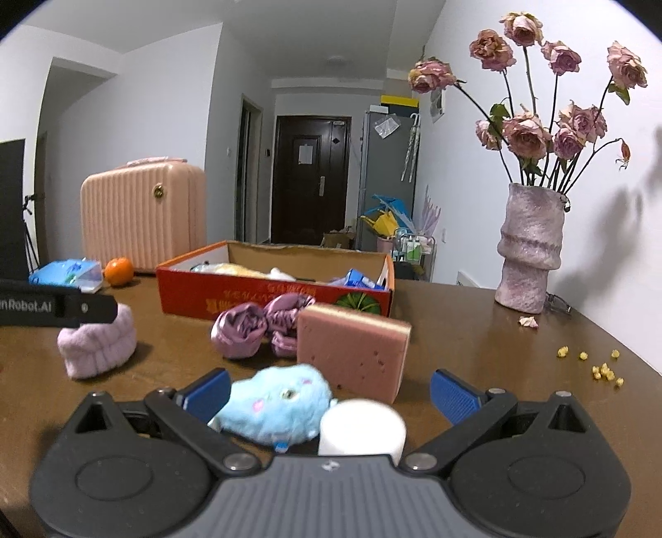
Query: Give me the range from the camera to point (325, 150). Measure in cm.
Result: 444.7 cm.
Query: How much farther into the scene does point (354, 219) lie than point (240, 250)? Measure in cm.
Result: 420.1 cm.
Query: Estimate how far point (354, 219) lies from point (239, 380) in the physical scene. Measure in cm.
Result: 473.4 cm.
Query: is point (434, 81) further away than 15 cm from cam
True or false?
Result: True.
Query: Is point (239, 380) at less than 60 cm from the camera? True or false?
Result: True.
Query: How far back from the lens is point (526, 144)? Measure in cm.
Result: 33.2 cm.
